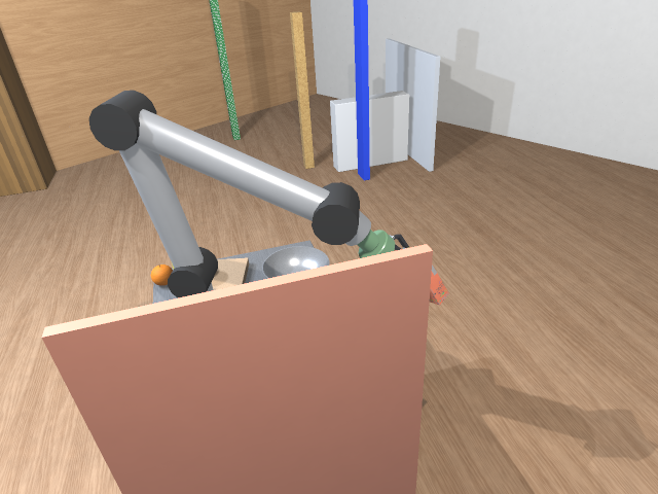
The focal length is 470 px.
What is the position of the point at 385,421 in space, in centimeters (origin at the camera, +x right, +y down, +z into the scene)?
(10.3, 32.0, 86.6)

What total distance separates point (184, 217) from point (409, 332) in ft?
1.929

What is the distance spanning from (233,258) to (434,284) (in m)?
0.686

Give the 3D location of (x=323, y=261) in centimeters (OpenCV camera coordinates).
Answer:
(-1.7, 4.4, 140.2)

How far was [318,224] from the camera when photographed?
0.938 metres

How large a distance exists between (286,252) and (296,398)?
0.716m

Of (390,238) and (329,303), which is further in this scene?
(390,238)

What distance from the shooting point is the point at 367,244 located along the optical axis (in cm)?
100.8

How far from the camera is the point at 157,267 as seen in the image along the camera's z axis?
1.393 meters

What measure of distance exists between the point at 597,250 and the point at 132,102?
7.983 feet

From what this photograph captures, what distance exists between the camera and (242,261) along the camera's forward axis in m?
1.454

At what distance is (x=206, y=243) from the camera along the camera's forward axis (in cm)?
281.4

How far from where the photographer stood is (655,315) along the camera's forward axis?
2.070 meters

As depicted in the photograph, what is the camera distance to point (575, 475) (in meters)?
1.481

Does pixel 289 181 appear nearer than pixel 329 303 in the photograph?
No

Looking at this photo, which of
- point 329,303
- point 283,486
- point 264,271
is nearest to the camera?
point 329,303

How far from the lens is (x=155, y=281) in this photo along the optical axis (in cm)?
138.4

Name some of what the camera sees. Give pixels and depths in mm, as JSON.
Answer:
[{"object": "box", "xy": [230, 273], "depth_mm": 1406}]
